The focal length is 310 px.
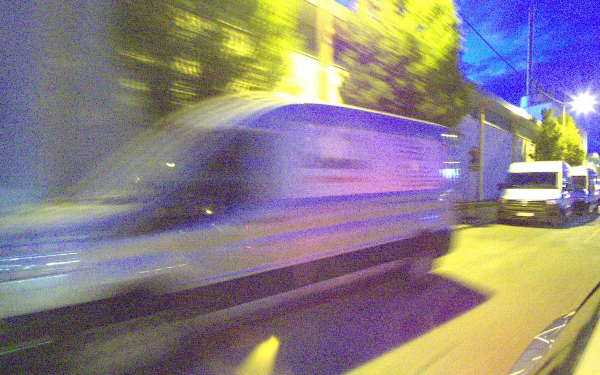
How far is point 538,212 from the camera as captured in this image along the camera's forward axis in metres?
11.2

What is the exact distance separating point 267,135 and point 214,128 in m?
0.51

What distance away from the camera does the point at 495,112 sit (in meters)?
25.1

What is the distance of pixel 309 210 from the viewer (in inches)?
123

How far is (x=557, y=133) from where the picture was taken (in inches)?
1127

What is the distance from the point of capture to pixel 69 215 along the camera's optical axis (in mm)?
2054

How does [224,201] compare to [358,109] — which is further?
[358,109]

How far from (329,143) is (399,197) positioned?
4.25ft

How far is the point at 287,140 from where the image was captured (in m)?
3.06

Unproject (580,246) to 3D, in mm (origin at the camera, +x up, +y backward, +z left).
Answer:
(-1490, -7709, -7077)

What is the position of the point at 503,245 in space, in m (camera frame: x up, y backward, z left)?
(-1.47, -7.74, -5.19)

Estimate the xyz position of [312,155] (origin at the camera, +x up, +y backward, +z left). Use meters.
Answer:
(0.29, -3.23, -0.17)

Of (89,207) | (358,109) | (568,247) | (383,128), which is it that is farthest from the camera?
(568,247)

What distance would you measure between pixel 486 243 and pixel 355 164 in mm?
6317

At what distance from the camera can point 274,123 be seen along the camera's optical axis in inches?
117

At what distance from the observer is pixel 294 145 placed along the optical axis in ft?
10.3

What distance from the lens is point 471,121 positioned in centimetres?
2172

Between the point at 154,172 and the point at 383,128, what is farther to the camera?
the point at 383,128

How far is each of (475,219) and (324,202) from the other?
11.1 metres

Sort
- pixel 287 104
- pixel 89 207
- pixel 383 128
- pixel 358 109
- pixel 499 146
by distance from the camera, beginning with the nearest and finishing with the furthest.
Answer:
pixel 89 207 → pixel 287 104 → pixel 358 109 → pixel 383 128 → pixel 499 146

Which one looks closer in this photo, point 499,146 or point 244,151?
point 244,151

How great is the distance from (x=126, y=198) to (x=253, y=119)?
4.03 feet

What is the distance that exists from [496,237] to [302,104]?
325 inches
